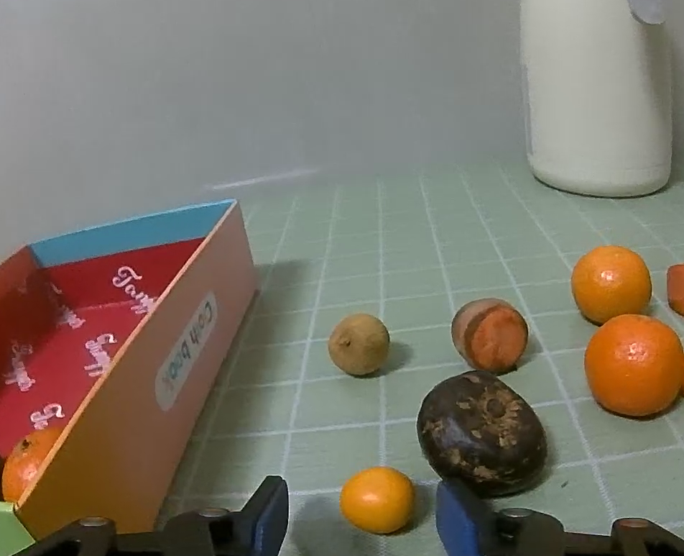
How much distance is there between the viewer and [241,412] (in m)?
0.225

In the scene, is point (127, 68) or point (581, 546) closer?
point (581, 546)

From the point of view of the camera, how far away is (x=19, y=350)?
307mm

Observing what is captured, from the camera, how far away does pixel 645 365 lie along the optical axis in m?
0.165

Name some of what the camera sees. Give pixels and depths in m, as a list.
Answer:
- colourful box (190,359): 0.221 m
- cream thermos jug (599,71): 0.347 m
- small tan fruit (358,343): 0.221 m
- dark brown fruit (480,436): 0.153 m
- small orange kumquat (376,500): 0.147 m

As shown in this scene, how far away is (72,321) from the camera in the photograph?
0.337m

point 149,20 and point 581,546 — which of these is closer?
point 581,546

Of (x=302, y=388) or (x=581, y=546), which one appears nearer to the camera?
(x=581, y=546)

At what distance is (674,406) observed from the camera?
177 mm

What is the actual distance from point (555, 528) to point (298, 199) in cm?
43.3

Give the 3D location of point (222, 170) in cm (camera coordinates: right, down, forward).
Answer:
(-12.6, -11.5, 55.2)

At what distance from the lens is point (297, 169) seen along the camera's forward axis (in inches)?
21.44

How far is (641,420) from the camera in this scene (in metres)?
0.175

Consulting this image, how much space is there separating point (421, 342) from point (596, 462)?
10.6 cm

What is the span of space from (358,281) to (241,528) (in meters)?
0.228

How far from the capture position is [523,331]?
21.0 centimetres

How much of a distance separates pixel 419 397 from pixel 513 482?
6.8cm

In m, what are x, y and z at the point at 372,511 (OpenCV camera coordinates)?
(0.009, 0.068, 0.147)
